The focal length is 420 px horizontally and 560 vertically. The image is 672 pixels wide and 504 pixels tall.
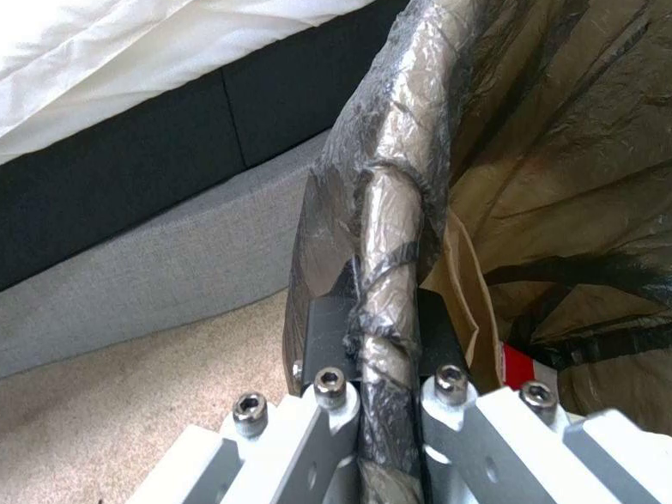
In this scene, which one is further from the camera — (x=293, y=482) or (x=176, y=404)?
(x=176, y=404)

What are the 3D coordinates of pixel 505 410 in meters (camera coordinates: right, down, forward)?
(0.033, 0.023, 0.082)

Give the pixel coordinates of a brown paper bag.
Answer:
(463, 275)

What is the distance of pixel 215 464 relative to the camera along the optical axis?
84 millimetres

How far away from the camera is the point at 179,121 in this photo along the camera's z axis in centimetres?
57.7

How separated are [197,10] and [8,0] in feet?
0.609

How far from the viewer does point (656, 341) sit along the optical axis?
0.747 feet

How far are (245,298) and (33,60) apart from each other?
40.6cm

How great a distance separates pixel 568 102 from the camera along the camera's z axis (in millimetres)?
193

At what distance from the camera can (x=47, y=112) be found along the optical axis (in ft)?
1.564

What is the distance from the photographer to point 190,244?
0.652 metres

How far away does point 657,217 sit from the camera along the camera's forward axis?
0.678 feet

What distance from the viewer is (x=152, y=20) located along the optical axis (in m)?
0.459

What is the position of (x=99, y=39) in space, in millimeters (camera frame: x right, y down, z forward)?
(-251, -168, 441)

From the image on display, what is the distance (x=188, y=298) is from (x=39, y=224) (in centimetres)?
22.6

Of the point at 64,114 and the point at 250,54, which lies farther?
the point at 250,54

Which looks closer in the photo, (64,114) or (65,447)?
(64,114)

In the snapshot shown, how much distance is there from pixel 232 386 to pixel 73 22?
41.9 cm
